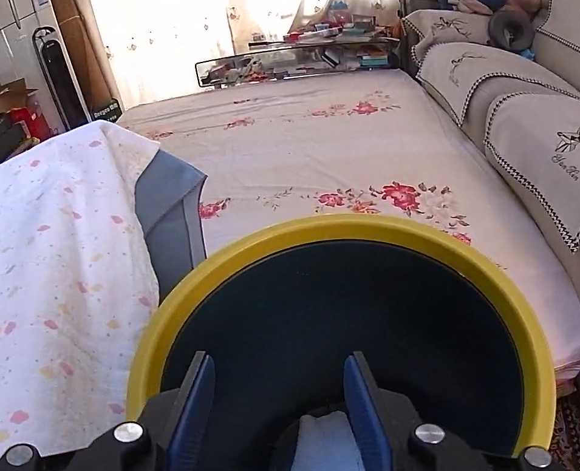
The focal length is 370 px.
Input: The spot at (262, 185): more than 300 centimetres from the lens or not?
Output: No
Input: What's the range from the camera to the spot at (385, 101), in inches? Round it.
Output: 66 inches
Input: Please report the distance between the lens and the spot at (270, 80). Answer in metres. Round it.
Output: 2.16 metres
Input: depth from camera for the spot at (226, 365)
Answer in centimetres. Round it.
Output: 25 centimetres
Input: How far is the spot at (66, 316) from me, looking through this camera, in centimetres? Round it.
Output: 18 centimetres
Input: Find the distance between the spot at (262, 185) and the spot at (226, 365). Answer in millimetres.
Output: 998 millimetres
